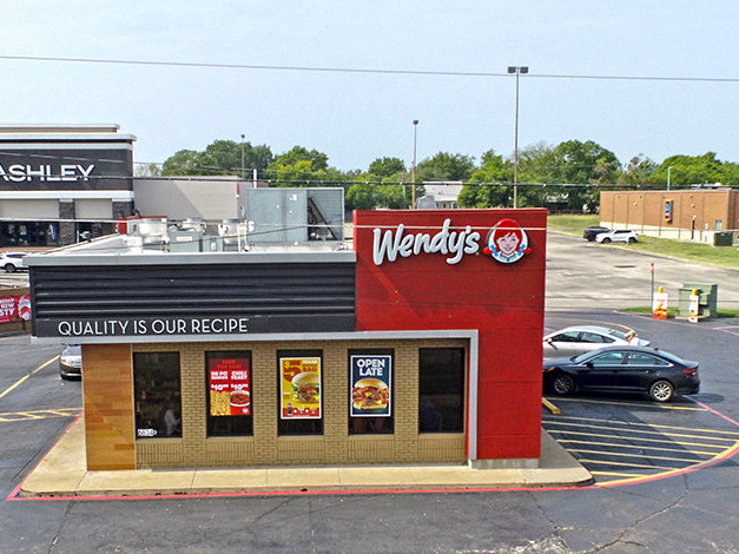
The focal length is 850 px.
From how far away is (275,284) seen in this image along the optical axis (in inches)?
670

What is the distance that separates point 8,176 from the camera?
6893 cm

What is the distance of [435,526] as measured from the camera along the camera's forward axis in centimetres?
1488

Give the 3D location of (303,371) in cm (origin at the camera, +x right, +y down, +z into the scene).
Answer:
(-138, 199, 1760)

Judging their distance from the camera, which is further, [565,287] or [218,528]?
[565,287]

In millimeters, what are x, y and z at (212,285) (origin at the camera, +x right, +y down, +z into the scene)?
(-3139, 184, 16835)

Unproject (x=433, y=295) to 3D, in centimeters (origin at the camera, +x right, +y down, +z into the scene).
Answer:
(128, 39, 1740)

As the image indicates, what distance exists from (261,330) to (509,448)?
5750mm

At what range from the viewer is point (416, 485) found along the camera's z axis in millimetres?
16742

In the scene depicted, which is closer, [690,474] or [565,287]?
[690,474]

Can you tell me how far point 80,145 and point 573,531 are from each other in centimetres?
6224

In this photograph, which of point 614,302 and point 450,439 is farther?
point 614,302

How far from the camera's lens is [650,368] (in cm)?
2466

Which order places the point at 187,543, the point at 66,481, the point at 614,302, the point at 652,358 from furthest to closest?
the point at 614,302 > the point at 652,358 > the point at 66,481 > the point at 187,543

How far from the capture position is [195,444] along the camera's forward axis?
683 inches

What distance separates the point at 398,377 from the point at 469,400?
1.53 m

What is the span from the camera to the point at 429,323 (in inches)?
686

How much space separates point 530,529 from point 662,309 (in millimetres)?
29536

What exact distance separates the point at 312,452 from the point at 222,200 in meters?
59.9

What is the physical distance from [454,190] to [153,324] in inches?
2404

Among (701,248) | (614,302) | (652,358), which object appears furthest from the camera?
(701,248)

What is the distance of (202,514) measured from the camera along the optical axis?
49.8 feet

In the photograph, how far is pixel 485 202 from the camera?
60.8 metres
